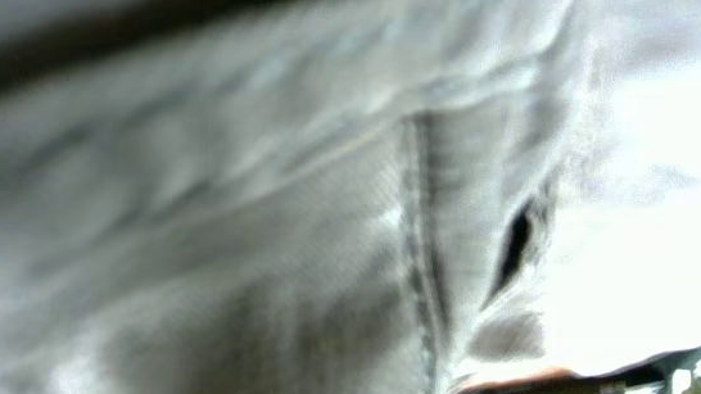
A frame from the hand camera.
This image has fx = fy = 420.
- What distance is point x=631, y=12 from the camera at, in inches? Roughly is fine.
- 6in, roughly.
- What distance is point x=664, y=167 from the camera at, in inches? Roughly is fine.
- 9in, roughly.
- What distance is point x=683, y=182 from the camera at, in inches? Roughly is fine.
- 9in, roughly.
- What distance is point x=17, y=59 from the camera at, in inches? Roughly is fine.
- 4in, roughly.
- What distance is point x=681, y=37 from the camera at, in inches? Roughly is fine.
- 7in, roughly.
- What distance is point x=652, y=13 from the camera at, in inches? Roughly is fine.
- 6in, roughly.
